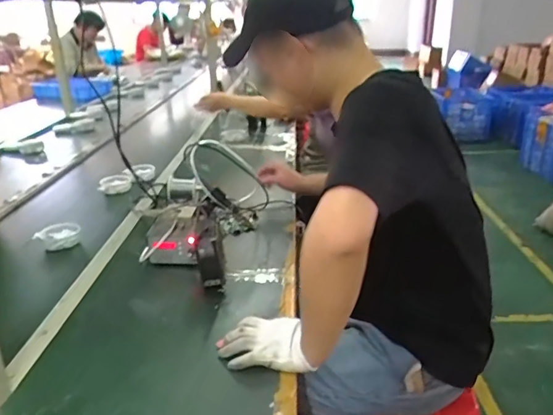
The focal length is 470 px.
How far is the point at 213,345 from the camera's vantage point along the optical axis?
2.455 ft

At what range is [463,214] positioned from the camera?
0.79 m

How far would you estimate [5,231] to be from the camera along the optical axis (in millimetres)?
1241

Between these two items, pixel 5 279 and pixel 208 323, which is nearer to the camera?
pixel 208 323

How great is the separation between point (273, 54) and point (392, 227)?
353 mm

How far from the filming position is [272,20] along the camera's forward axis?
2.404 ft

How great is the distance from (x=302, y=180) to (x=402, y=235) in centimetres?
46.4

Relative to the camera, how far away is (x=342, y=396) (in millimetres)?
857

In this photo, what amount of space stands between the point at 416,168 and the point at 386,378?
38.1cm

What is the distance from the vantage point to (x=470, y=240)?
81.5cm

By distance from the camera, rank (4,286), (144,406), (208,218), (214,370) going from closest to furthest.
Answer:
(144,406) < (214,370) < (208,218) < (4,286)

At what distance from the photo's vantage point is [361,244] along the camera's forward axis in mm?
558

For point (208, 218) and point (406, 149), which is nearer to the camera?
point (406, 149)

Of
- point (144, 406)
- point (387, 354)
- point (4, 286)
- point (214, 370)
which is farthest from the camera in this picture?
point (4, 286)

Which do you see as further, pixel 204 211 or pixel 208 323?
pixel 204 211

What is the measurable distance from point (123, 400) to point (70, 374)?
0.346 ft

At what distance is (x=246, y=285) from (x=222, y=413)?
327mm

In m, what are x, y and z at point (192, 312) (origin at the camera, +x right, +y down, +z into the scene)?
(-0.149, 0.187, 0.832)

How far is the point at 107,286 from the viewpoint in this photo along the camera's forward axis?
88.7 centimetres

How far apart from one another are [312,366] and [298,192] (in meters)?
0.66

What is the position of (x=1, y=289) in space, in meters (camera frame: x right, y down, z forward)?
(-0.646, 0.192, 1.098)

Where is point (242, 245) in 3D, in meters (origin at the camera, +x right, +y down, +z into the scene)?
(-0.078, 0.087, 1.070)

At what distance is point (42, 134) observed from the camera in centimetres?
212.0
